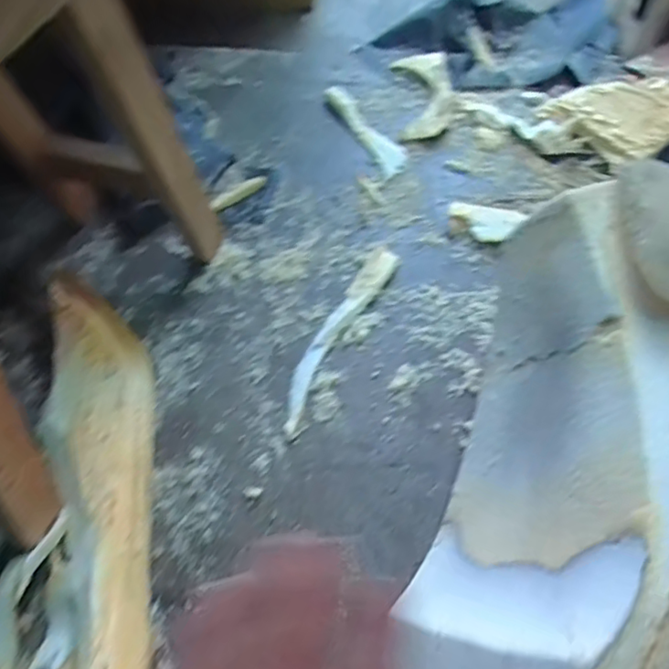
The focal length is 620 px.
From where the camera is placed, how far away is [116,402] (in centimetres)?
68.6

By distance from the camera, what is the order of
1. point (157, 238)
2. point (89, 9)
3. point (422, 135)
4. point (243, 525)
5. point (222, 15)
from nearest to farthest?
point (89, 9) < point (243, 525) < point (157, 238) < point (422, 135) < point (222, 15)

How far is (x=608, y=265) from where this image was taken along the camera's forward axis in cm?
45.0

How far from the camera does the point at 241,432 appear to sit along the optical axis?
683 mm

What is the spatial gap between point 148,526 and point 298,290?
1.099ft

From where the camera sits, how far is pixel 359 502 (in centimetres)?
63.5

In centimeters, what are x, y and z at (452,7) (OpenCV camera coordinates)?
(19.9, -55.0, 103.7)

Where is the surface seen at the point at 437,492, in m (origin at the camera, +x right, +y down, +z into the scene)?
(0.106, 0.162, 0.633)

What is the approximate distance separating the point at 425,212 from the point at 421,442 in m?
0.348

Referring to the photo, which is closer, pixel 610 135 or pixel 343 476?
pixel 343 476

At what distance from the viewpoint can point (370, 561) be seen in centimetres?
59.9

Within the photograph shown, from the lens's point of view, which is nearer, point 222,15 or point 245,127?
point 245,127

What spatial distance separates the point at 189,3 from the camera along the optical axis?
4.810ft

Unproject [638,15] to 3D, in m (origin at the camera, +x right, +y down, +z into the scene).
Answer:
(0.533, -0.558, 1.079)

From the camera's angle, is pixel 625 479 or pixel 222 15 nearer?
pixel 625 479

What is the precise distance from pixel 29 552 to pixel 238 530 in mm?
200

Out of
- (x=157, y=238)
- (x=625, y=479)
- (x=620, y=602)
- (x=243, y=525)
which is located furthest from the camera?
(x=157, y=238)

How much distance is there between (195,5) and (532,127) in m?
0.973

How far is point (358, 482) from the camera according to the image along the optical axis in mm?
648

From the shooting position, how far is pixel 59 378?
0.695 m

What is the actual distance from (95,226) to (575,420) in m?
0.690

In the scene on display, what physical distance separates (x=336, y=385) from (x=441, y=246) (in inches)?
9.98

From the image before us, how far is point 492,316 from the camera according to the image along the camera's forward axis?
74.4 cm
